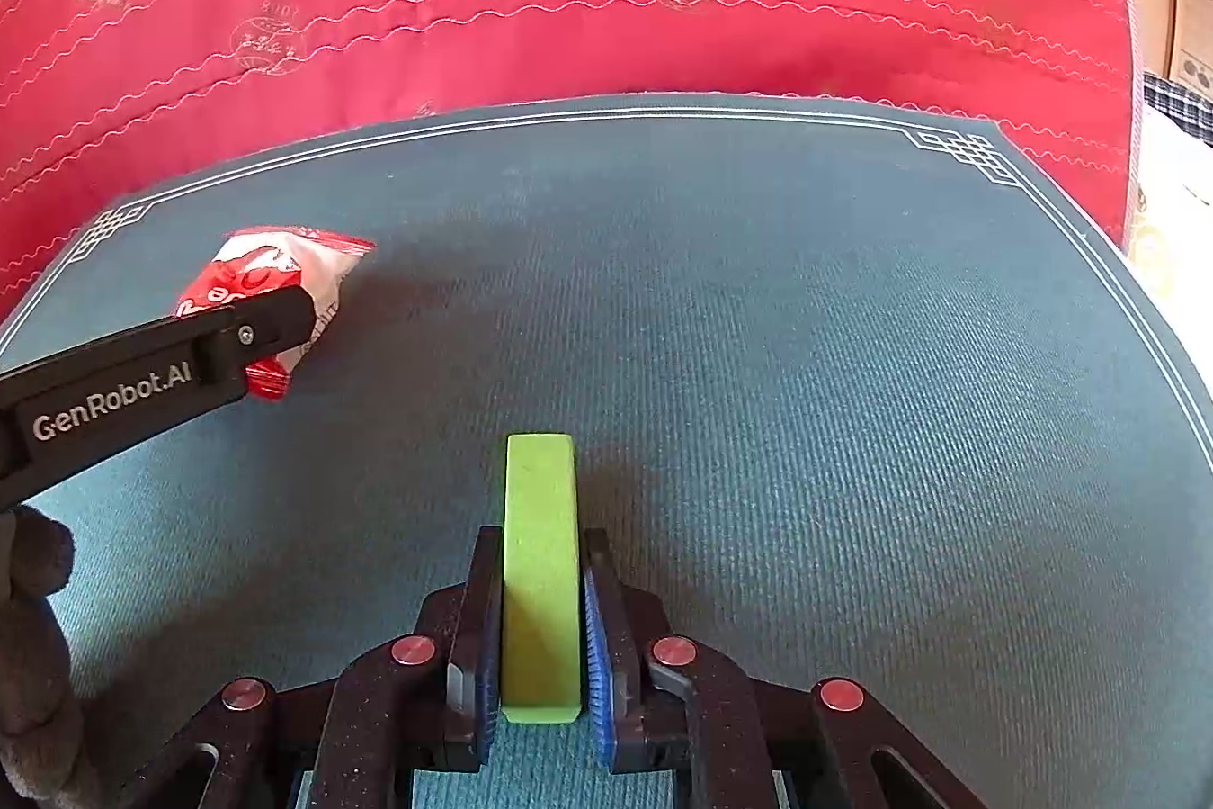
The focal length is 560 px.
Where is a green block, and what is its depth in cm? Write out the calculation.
Location: (539, 530)
Endpoints: (503, 578), (578, 579)
Span in pixels = sqrt((578 - 503)^2 + (579 - 578)^2) = 75 px
Physical span: about 1.4 cm
Distance = focal length * physical span / span in pixels = 560 * 1.4 / 75 = 10.5 cm
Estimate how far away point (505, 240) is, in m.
0.228
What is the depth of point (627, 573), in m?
0.129
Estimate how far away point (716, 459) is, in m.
0.147
